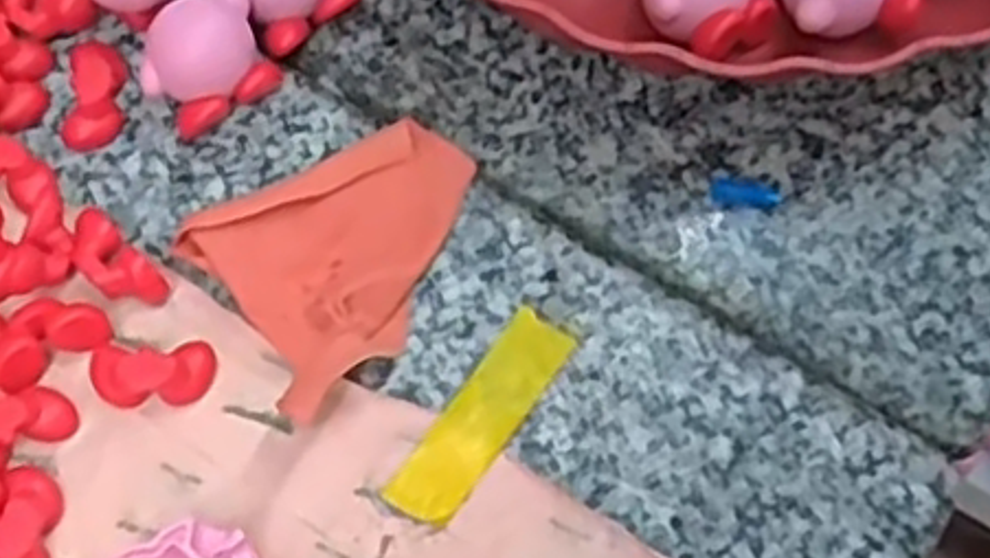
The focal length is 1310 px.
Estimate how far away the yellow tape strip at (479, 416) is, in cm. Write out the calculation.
Opposite edges: (552, 324), (407, 517)
Real size ≈ 6.1 cm
Apparent size = sqrt((552 - 407)^2 + (517 - 324)^2) = 241 px
Depth = focal length * real size / apparent size = 1310 * 6.1 / 241 = 33.2 cm
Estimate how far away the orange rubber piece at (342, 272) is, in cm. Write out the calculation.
Opposite edges: (241, 313), (475, 163)
Real size ≈ 7.1 cm
Apparent size = sqrt((475 - 241)^2 + (313 - 163)^2) = 278 px
Depth = focal length * real size / apparent size = 1310 * 7.1 / 278 = 33.5 cm
